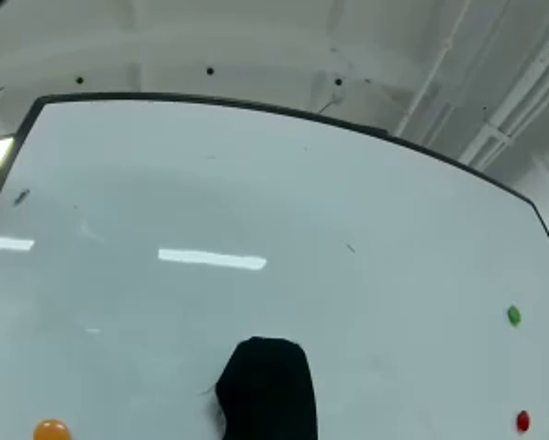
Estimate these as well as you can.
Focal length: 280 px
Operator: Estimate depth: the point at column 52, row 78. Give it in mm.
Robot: Roughly 1986mm
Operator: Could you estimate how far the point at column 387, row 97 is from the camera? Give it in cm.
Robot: Roughly 268.1cm
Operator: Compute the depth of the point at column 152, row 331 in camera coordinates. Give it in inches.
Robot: Roughly 8.0in
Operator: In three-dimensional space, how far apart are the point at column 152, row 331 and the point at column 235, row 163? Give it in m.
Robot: Roughly 0.236m
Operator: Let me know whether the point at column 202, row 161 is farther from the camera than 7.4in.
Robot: Yes
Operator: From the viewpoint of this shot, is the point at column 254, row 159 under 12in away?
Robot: No
